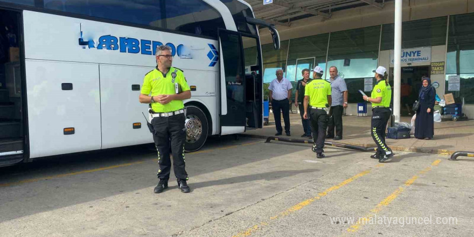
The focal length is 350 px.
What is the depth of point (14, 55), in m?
5.934
